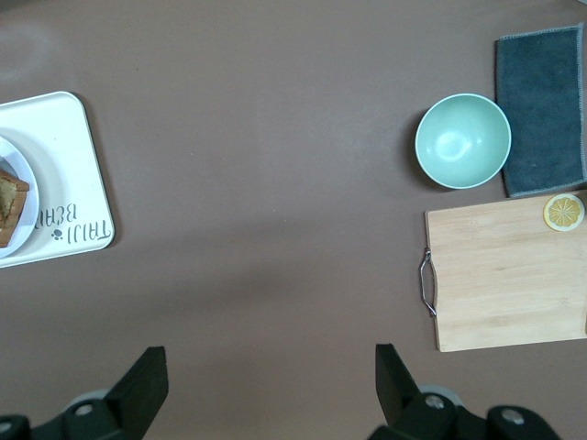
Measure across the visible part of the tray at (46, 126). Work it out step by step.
True size ≈ 26.8 cm
Edges: (28, 98), (58, 256)
Apparent size = √((58 − 28)² + (256 − 98)²) = 161 px
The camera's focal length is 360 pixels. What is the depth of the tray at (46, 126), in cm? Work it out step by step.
Distance from the camera = focal length × true size ÷ apparent size = 360 × 26.8 ÷ 161 = 59.9 cm
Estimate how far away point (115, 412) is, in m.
0.110
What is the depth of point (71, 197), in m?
0.597
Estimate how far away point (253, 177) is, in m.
0.578
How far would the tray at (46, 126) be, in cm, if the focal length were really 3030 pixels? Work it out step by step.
Distance from the camera = focal length × true size ÷ apparent size = 3030 × 26.8 ÷ 161 = 504.4 cm
